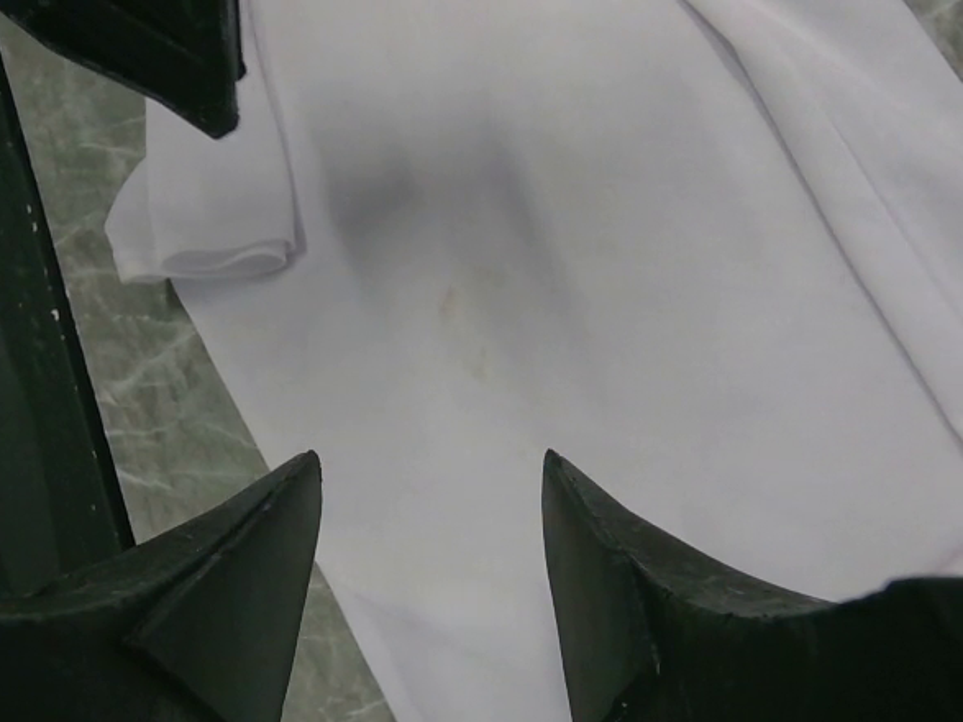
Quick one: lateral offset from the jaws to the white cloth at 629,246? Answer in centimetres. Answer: 8.7 centimetres to the right.
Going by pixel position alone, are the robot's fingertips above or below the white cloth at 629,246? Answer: Below.
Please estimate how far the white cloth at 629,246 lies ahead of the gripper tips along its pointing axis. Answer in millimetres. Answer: 164 millimetres.
